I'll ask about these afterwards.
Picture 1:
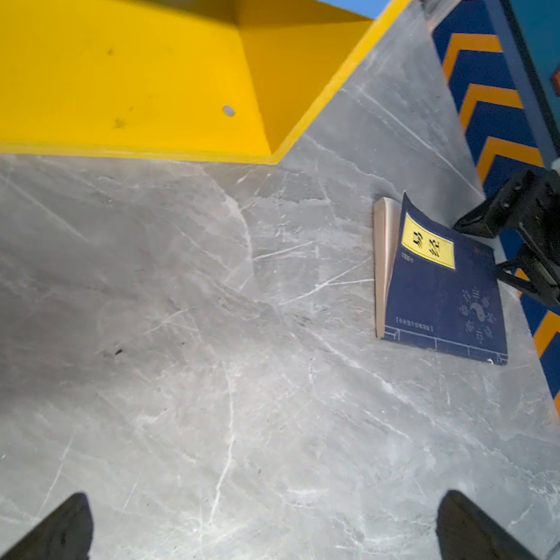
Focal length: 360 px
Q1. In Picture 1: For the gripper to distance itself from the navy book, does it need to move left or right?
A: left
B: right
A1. A

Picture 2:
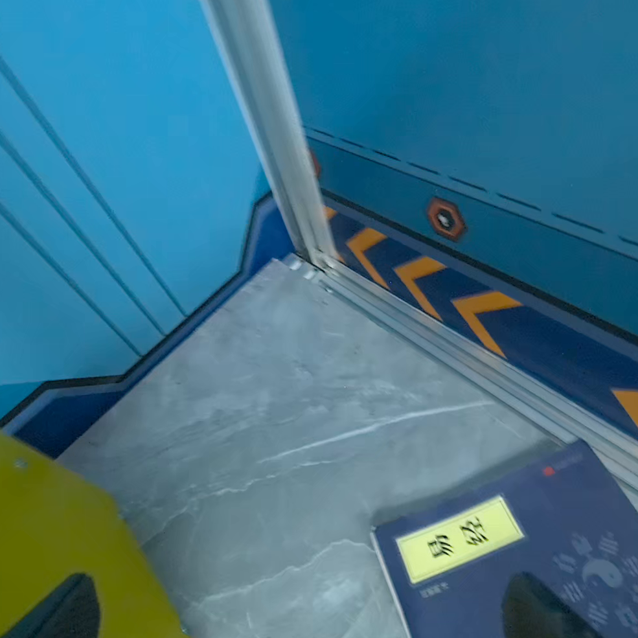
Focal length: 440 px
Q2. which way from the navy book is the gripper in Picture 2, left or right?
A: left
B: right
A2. A

